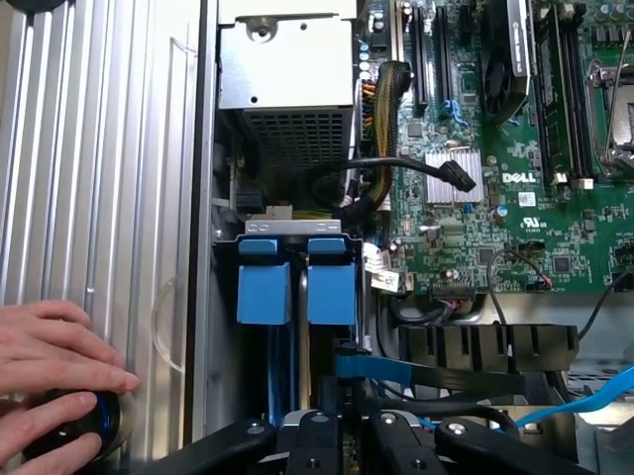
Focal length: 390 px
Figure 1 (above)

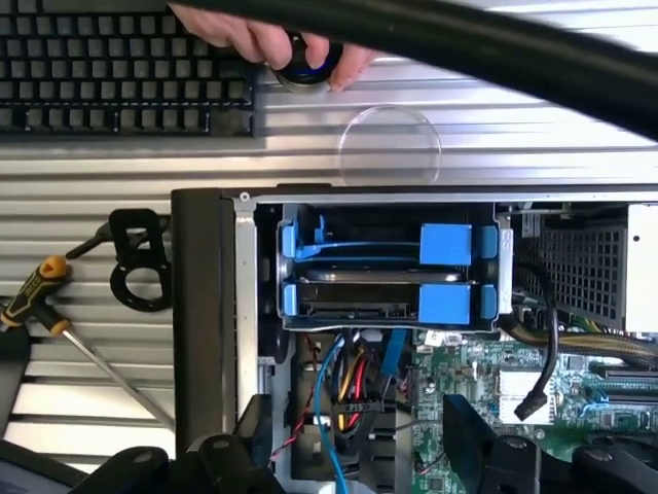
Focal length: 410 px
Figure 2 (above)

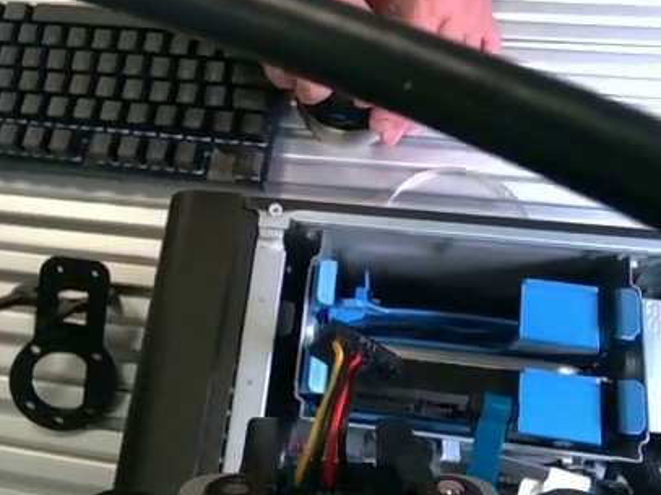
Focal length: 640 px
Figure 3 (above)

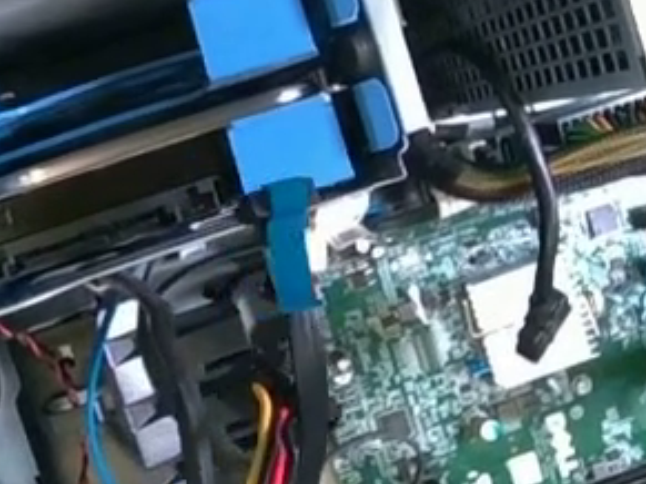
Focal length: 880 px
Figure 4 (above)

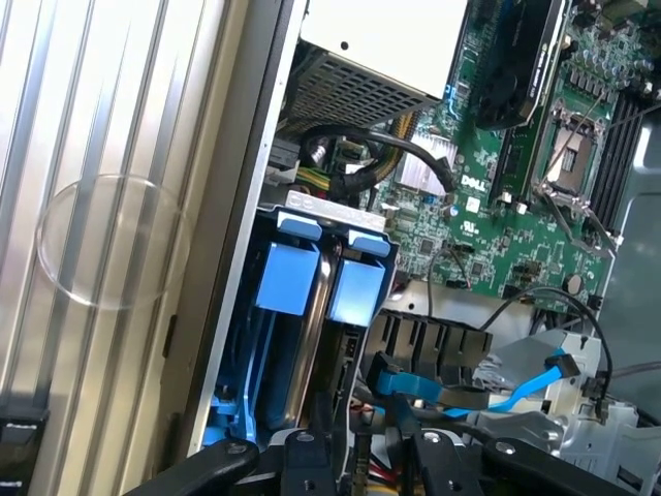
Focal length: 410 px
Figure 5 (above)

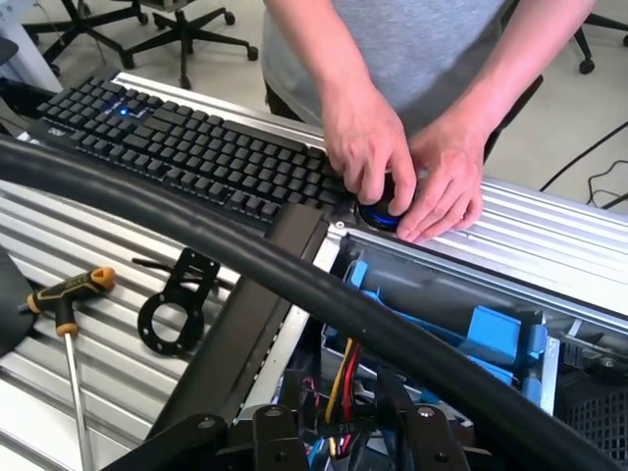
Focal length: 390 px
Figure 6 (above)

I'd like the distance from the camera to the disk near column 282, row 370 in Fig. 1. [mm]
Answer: 194 mm
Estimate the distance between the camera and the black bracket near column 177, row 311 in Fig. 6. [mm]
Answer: 396 mm
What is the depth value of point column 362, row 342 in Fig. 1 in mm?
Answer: 180 mm
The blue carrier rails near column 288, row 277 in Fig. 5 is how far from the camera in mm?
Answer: 162 mm
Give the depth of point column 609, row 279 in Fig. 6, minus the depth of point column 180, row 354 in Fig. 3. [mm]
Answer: 192 mm
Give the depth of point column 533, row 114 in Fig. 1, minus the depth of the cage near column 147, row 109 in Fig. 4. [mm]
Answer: 103 mm
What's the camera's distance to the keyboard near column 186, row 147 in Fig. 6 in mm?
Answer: 477 mm
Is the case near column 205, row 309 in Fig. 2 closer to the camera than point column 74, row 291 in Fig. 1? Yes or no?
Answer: Yes
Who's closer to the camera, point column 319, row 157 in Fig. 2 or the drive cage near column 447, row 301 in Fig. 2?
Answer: The drive cage near column 447, row 301 in Fig. 2
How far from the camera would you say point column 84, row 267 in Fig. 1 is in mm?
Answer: 352 mm
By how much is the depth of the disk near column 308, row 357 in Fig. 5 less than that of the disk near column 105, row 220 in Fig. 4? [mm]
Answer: 29 mm
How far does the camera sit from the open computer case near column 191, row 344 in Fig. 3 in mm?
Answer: 222 mm
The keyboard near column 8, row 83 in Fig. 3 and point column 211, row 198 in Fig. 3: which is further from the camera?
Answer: The keyboard near column 8, row 83 in Fig. 3
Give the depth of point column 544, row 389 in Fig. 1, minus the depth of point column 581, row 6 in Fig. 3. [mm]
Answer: -237 mm
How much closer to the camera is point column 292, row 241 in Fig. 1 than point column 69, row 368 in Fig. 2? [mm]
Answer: 228 mm
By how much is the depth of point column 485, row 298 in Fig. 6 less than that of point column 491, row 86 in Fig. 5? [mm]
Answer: 80 mm
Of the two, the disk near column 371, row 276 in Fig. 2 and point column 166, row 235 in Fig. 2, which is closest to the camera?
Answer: The disk near column 371, row 276 in Fig. 2
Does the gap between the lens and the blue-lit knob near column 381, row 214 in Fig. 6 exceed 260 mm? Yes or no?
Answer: Yes
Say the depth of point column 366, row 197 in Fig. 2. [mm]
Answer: 203 mm
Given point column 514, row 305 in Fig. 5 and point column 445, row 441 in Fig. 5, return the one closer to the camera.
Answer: Point column 445, row 441 in Fig. 5
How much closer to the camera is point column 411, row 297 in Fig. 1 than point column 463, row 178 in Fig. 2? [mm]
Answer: 56 mm
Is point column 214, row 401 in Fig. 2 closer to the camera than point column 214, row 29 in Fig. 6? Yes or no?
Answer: Yes
